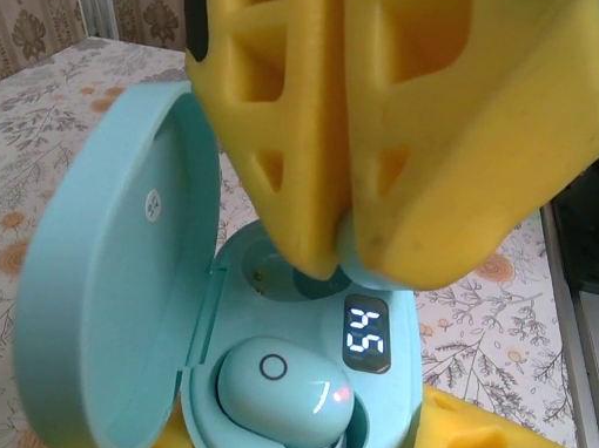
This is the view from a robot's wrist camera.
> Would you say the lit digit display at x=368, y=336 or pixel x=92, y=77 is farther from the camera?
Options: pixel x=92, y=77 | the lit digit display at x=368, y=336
pixel x=92, y=77
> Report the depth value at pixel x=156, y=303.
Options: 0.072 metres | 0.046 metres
0.072 metres
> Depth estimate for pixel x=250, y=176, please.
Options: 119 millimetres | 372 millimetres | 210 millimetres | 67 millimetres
67 millimetres
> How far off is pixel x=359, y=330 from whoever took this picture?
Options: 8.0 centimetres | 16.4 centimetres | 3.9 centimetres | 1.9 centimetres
8.0 centimetres
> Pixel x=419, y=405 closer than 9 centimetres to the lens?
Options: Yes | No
Yes
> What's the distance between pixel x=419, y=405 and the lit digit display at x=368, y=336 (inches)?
0.5 inches
